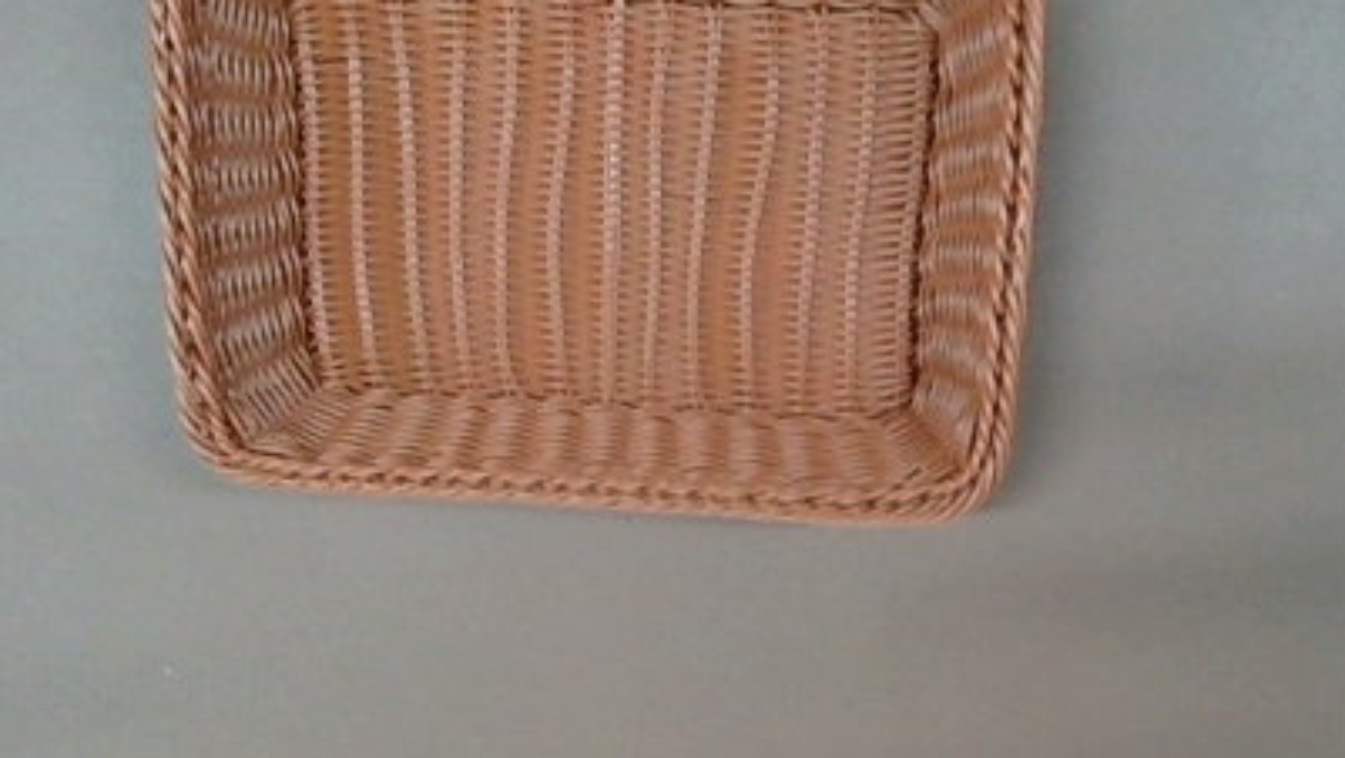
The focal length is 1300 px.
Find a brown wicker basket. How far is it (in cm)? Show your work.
Pixel: (588, 182)
Endpoints: (160, 162), (1027, 209)
Size in the image = √((1027 - 160)² + (209 - 162)²) = 868 px
Actual size ≈ 34.3 cm
Depth = focal length · actual size / size in the image = 1300 · 34.3 / 868 = 51.4 cm
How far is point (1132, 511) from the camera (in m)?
0.601
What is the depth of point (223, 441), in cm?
53.8
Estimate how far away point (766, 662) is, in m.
0.620
